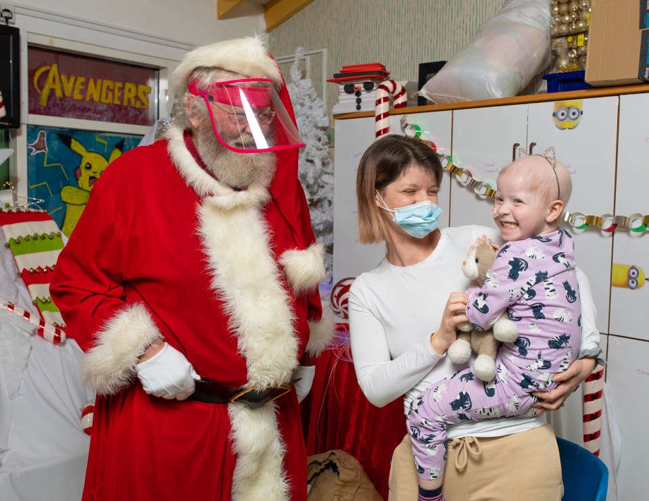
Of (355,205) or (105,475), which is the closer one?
(105,475)

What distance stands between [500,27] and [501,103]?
1.40ft

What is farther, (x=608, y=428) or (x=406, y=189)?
(x=608, y=428)

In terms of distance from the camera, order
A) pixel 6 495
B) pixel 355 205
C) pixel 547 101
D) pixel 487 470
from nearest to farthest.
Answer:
pixel 487 470 < pixel 6 495 < pixel 547 101 < pixel 355 205

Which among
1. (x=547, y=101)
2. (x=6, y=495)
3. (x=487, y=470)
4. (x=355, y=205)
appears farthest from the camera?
(x=355, y=205)

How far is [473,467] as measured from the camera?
1409 mm

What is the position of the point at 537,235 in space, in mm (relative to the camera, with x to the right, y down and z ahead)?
(517, -36, 1443)

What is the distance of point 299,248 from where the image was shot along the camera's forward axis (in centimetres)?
170

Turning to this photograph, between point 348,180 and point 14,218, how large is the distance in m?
1.77

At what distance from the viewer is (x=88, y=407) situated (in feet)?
8.23

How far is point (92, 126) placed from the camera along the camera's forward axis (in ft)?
12.5

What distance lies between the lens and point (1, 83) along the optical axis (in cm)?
327

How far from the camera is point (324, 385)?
2.77 meters

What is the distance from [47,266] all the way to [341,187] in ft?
5.37

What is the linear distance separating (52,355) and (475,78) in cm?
231

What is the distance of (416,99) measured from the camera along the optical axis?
11.6 ft

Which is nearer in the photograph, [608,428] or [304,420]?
[608,428]

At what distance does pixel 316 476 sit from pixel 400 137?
1.47 metres

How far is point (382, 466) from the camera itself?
2461mm

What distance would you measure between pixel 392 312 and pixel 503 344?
28 centimetres

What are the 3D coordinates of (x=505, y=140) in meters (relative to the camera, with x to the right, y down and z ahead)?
(0.84, -0.51, 2.76)

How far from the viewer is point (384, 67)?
11.3 feet

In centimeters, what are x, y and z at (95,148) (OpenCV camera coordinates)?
(-148, -66, 387)
